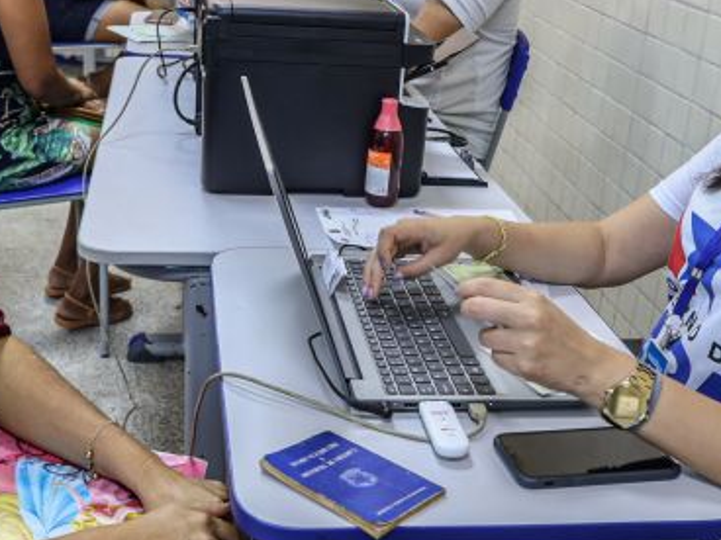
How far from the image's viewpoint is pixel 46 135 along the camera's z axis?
2638 mm

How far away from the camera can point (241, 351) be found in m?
1.20

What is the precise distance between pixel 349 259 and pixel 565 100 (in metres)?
2.25

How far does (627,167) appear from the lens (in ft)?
9.77

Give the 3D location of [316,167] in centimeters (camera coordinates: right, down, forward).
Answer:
(-8, -18, 175)

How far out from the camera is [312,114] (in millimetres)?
1702

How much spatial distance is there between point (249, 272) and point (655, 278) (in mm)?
1591

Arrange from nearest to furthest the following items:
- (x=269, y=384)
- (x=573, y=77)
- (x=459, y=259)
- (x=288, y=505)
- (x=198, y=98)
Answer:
(x=288, y=505)
(x=269, y=384)
(x=459, y=259)
(x=198, y=98)
(x=573, y=77)

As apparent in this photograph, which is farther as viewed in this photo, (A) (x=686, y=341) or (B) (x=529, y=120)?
(B) (x=529, y=120)

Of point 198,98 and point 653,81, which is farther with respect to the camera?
point 653,81

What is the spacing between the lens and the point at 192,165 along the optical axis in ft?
6.10

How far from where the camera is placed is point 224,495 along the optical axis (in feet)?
3.97

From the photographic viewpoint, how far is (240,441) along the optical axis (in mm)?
1035

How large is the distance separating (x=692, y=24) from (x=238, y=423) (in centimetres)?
197

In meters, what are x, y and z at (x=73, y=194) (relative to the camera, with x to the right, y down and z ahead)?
(-0.72, -0.19, 2.56)

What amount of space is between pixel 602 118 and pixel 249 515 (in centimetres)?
249

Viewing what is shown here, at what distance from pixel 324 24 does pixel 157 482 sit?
2.66 feet

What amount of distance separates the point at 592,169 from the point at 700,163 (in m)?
1.78

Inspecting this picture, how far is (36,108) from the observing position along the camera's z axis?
8.85ft

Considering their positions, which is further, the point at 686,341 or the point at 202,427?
the point at 202,427

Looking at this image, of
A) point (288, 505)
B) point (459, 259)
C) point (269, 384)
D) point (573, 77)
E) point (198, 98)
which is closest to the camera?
point (288, 505)

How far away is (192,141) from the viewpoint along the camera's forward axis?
200 cm

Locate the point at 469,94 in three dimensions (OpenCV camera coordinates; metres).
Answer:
(0.30, -0.48, 2.81)
